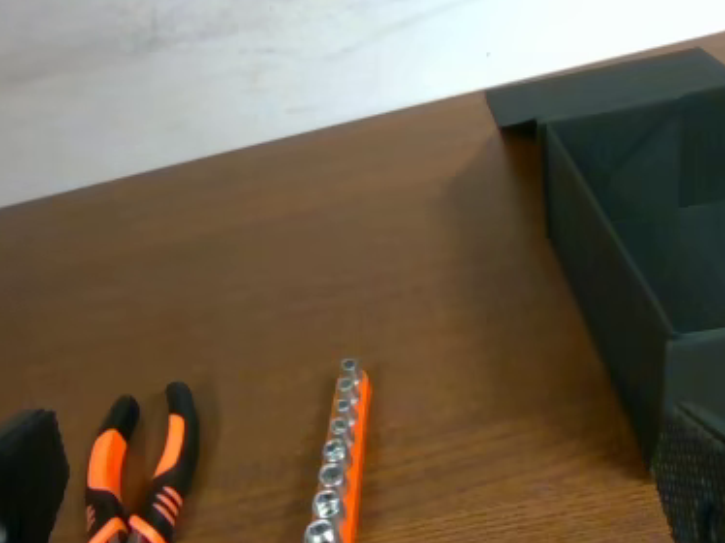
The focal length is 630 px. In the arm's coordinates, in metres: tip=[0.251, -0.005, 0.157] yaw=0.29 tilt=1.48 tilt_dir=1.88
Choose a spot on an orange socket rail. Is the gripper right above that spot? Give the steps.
Orange socket rail: pixel (338, 468)
Where the gripper would land: below the image
Gap right in the image ≈ -0.043 m
Gap up in the image ≈ 0.110 m
Image right, in the arm's axes = (cos(yaw), sin(yaw)) = (cos(0.29), sin(0.29)) = (0.958, 0.286)
Image up, in the arm's axes = (-sin(yaw), cos(yaw)) = (-0.286, 0.958)
Move = gap right * image right + gap up * image up = -0.043 * (0.958, 0.286) + 0.110 * (-0.286, 0.958) = (-0.073, 0.093) m
New position = tip + move = (0.251, -0.005) + (-0.073, 0.093) = (0.178, 0.088) m
Length of the move = sqrt((-0.073)^2 + 0.093^2) = 0.118 m
Lined up (within 0.02 m)? 0.118 >= 0.02, so no
